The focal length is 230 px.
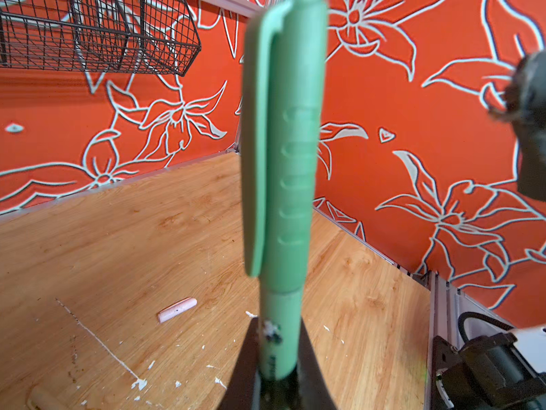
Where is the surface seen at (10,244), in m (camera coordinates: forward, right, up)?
(0.367, -0.420, -0.059)

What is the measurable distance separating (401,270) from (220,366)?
1.817 ft

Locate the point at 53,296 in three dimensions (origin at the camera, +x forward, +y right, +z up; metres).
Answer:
(0.336, -0.319, -0.123)

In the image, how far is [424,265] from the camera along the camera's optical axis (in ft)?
2.206

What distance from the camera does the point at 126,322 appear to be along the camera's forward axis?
0.341 m

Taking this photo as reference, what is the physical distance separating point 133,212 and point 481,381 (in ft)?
2.135

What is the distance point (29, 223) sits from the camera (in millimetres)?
401

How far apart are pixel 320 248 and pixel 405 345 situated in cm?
24.2

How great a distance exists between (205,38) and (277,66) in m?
0.638

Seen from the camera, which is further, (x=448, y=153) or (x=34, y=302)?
(x=448, y=153)

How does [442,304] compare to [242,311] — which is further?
[442,304]

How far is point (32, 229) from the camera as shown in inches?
15.60

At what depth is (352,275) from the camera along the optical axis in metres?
0.552

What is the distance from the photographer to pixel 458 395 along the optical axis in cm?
37.5

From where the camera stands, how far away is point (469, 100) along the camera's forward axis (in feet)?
1.617

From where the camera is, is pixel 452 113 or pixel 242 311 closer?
pixel 242 311

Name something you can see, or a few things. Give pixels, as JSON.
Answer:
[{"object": "green cap", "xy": [284, 142]}]

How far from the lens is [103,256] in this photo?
40.1 centimetres
